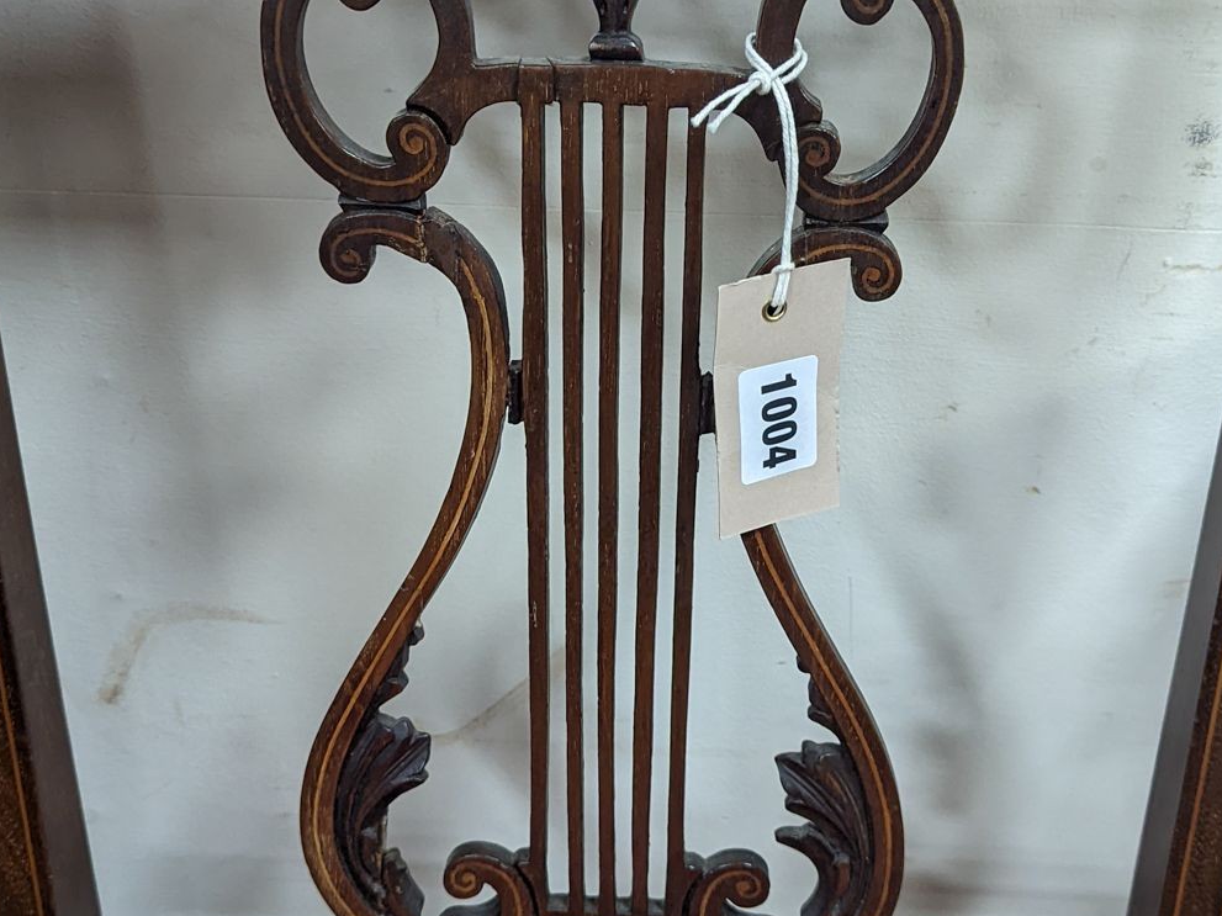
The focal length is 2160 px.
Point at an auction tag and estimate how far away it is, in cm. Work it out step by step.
Position in the image: (778, 396)
Endpoints: (763, 527), (794, 266)
Span in the image = sqrt((794 - 763)^2 + (527 - 266)^2) = 263 px
Real span: about 7.2 cm
Distance = focal length * real span / span in the image = 2160 * 7.2 / 263 = 59.1 cm
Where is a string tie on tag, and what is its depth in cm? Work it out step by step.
Position in the image: (786, 143)
Endpoints: (756, 32), (783, 314)
Span in the image = sqrt((783 - 756)^2 + (314 - 32)^2) = 283 px
Real span: about 7.4 cm
Distance = focal length * real span / span in the image = 2160 * 7.4 / 283 = 56.5 cm
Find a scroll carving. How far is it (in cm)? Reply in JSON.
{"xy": [370, 744], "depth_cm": 64.7}
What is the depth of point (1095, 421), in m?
0.748
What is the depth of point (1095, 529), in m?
0.767
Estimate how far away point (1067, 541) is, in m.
0.770
